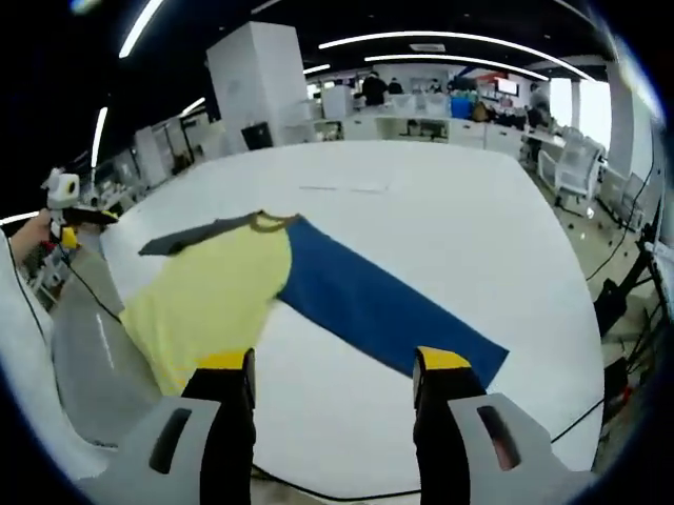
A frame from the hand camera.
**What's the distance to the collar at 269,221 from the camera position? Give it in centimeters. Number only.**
50.3

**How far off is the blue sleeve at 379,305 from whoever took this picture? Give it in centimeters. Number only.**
27.8

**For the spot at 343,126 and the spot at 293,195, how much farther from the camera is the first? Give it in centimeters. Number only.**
161.5

